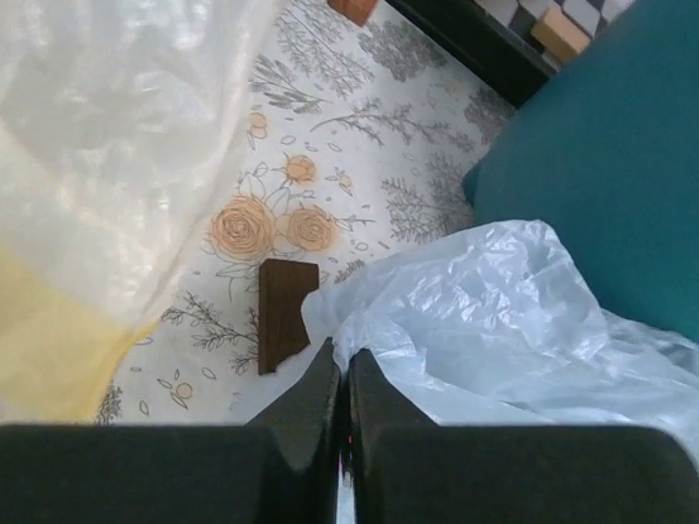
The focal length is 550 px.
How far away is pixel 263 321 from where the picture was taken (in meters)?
0.28

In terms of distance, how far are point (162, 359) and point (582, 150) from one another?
0.735 ft

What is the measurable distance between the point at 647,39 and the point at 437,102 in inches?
7.19

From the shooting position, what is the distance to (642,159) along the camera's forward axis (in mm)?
231

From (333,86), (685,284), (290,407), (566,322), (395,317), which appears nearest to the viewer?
(290,407)

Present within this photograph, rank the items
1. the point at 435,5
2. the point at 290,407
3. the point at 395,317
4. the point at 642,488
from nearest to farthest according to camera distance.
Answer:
the point at 642,488 → the point at 290,407 → the point at 395,317 → the point at 435,5

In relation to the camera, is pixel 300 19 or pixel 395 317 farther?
pixel 300 19

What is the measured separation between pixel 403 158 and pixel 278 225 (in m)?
0.11

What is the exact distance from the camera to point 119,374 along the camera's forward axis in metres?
0.25

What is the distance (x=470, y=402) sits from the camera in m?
0.17

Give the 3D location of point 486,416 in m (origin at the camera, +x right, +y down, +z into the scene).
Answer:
(0.044, 0.050, 0.173)

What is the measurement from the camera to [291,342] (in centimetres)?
27.4

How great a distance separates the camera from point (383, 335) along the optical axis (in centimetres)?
16.0

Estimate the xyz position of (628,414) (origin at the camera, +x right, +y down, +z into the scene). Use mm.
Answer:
(110, 60, 210)

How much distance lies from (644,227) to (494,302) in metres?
0.10

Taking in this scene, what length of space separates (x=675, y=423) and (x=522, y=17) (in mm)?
325

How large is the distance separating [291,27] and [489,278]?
26.1 cm

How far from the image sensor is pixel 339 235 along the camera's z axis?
32.4 cm

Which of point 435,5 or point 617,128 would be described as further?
point 435,5

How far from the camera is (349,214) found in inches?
13.10

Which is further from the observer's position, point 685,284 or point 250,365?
point 250,365

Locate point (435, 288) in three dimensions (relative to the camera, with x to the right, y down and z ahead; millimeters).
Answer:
(27, 8, 171)

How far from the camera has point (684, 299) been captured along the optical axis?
0.772 feet
